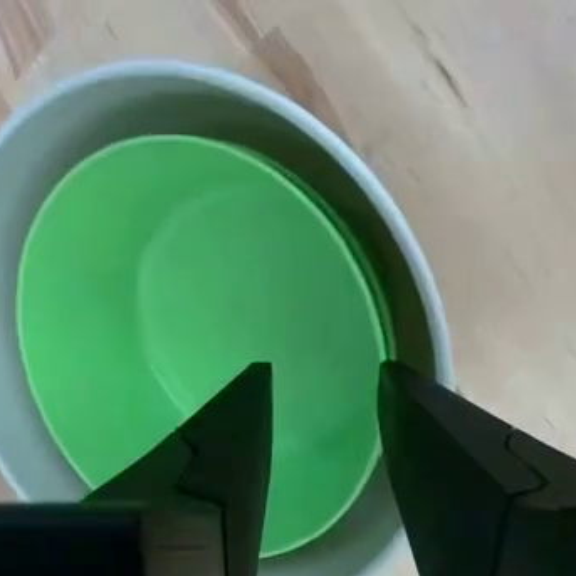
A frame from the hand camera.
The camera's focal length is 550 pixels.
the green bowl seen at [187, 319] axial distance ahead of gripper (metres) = 0.082
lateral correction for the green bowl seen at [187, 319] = left
